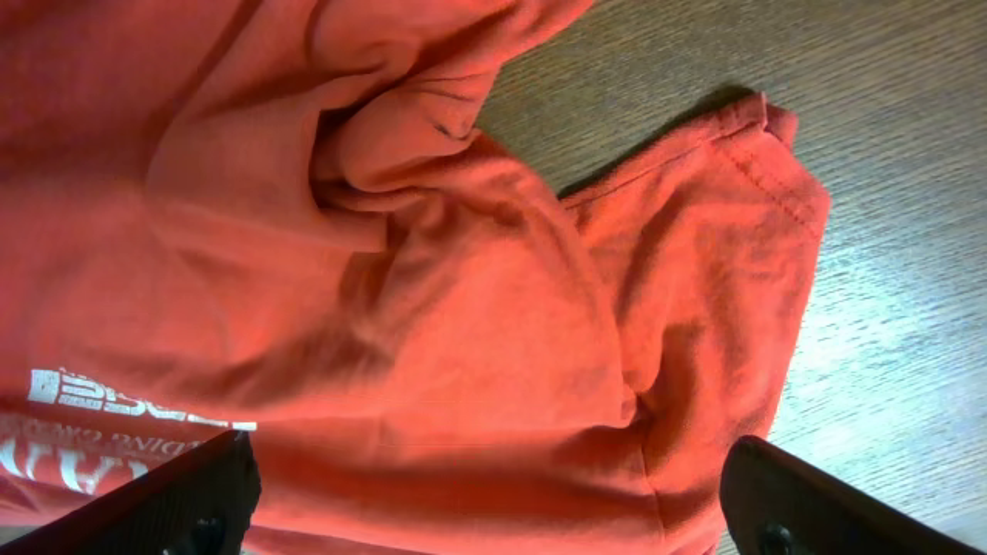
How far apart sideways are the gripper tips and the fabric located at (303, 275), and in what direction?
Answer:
0.074 m to the left.
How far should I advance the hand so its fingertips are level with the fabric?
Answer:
About 0.107 m.
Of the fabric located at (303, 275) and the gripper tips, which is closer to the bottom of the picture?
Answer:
The gripper tips.
